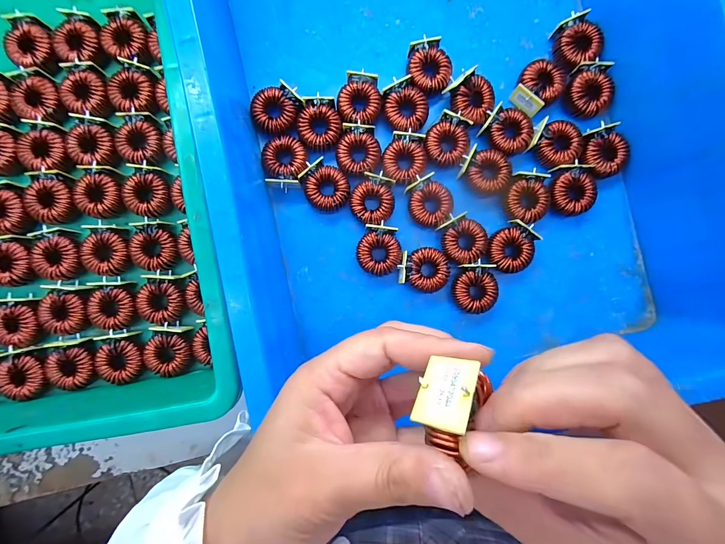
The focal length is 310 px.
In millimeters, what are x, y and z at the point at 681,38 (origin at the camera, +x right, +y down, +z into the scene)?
(211, -155, 204)

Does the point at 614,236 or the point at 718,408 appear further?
the point at 718,408

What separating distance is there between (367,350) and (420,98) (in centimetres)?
21.4

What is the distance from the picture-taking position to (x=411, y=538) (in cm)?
16.9

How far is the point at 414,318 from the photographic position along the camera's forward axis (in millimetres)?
262

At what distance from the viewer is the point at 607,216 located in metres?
0.26

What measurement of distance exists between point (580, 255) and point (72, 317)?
1.374 ft

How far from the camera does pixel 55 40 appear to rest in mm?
245

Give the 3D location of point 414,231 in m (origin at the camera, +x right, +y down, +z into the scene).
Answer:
(0.045, -0.035, 0.265)

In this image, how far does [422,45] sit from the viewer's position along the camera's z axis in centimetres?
24.9

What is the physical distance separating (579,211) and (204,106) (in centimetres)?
28.0

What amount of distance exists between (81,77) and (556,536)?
0.41 meters

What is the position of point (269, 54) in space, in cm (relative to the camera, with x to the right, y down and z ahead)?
(-8.0, -18.6, 26.3)

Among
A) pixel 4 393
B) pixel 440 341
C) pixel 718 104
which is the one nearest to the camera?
pixel 440 341

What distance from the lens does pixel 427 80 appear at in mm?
250

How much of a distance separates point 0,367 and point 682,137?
0.53 m

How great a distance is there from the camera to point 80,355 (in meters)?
0.24

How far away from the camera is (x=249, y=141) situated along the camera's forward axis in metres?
0.23

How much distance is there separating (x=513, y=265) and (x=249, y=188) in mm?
208

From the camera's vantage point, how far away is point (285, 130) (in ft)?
0.81

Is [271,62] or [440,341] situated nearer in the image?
[440,341]

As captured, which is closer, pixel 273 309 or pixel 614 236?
pixel 273 309

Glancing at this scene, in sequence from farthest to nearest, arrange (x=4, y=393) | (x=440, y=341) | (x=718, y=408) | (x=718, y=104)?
1. (x=718, y=408)
2. (x=4, y=393)
3. (x=718, y=104)
4. (x=440, y=341)
